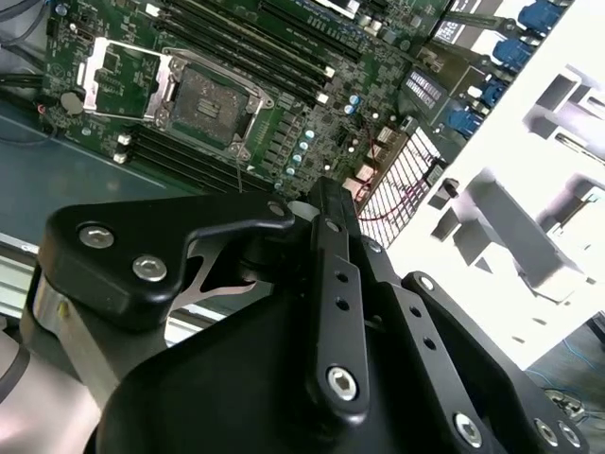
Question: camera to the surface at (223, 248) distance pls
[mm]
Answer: 106

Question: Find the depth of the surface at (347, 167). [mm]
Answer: 361

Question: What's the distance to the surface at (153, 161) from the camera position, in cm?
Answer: 36.6

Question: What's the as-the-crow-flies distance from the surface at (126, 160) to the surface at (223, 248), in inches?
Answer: 11.6

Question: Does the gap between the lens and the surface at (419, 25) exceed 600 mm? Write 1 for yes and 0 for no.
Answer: 0

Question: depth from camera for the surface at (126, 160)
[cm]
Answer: 35.4

